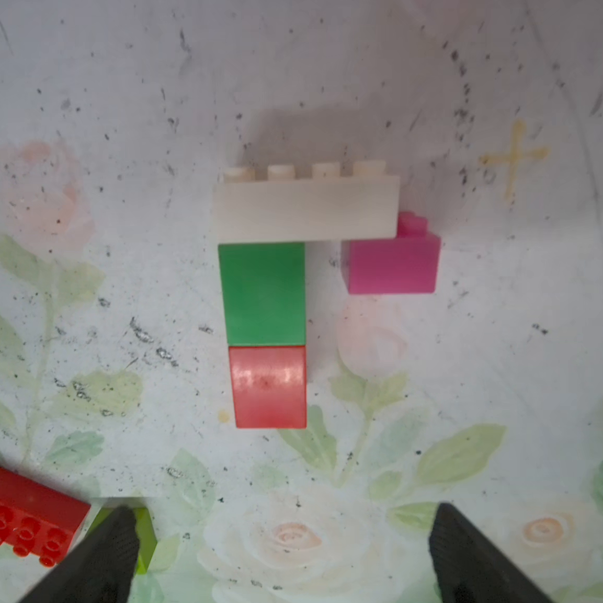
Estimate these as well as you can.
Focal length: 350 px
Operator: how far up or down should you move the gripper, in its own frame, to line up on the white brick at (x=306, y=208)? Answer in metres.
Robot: up 0.065
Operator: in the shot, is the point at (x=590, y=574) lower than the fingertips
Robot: yes
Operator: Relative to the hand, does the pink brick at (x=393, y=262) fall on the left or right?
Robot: right
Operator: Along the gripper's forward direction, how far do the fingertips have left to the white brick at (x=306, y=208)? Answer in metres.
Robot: 0.062
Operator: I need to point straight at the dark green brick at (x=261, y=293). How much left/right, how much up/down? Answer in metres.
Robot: left 0.009, then up 0.036
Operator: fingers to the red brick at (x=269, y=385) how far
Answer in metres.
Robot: 0.059
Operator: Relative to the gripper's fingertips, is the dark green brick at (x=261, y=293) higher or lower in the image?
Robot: higher
